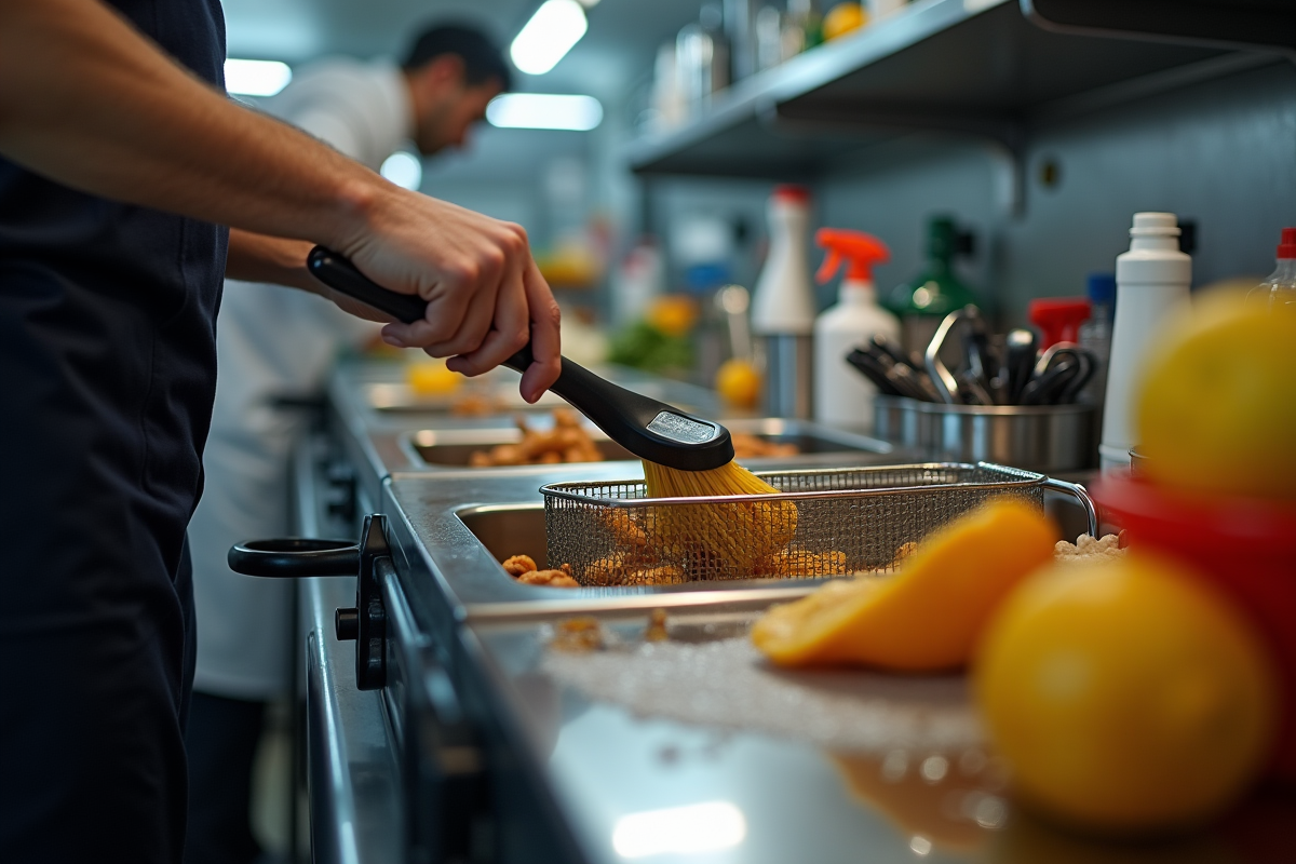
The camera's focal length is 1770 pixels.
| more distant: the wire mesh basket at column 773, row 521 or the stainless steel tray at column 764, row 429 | The stainless steel tray. |
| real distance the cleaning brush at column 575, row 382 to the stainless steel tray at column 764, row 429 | 0.539 meters. |
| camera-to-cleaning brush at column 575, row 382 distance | 0.929 meters. |
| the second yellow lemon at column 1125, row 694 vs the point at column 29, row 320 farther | The point at column 29, row 320. |
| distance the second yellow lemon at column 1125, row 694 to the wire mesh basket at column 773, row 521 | 0.339 meters. |
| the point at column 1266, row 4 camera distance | 1.043 meters. |
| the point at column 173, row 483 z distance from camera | 0.873 meters. |
